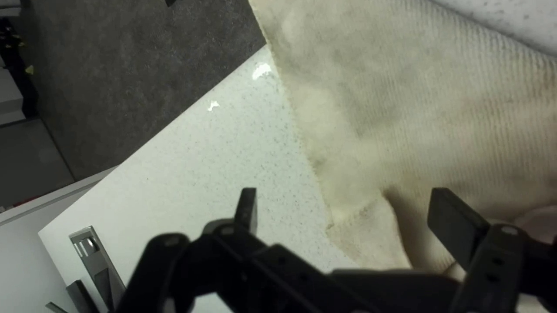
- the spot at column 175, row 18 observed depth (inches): 65.9
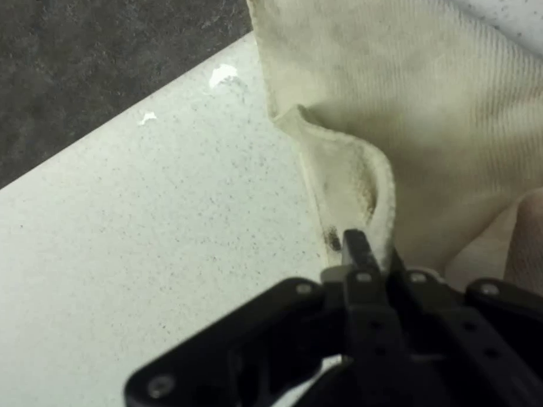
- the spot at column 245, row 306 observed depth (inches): 4.5
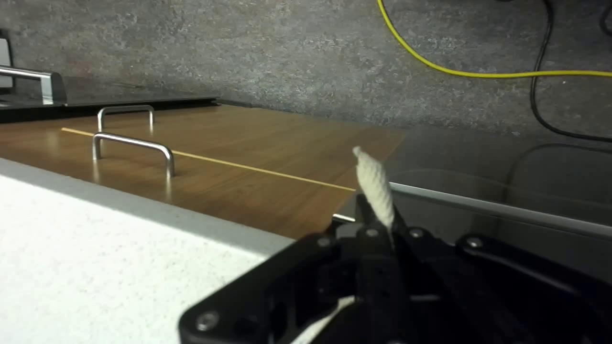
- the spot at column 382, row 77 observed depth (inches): 38.4
